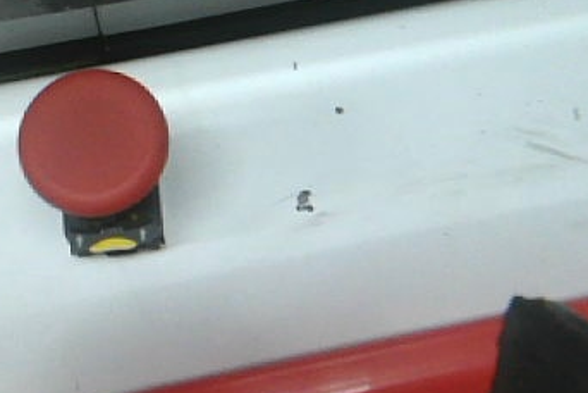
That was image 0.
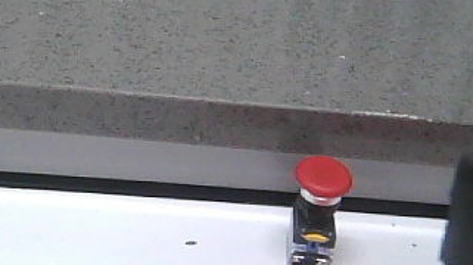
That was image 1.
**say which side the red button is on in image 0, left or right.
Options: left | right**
left

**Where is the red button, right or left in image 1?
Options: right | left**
right

